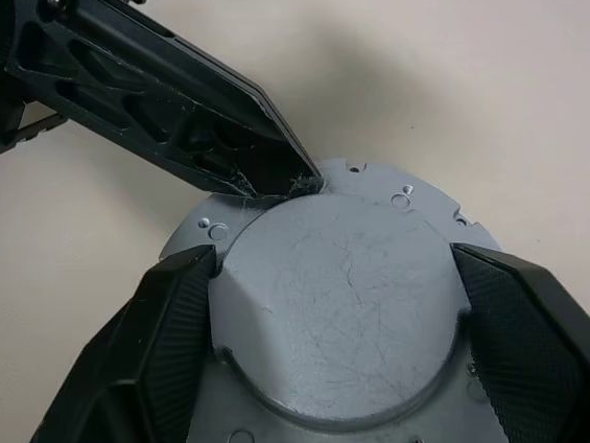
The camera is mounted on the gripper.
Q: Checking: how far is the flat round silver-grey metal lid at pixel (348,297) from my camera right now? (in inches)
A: 3.5 inches
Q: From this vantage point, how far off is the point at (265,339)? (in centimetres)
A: 8.6 centimetres
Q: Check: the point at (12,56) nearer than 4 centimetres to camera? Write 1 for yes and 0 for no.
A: 0
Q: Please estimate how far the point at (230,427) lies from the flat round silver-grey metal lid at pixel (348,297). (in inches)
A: 1.4 inches
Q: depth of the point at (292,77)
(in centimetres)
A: 18.5 centimetres
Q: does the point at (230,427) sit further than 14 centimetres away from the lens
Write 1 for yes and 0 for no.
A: 0
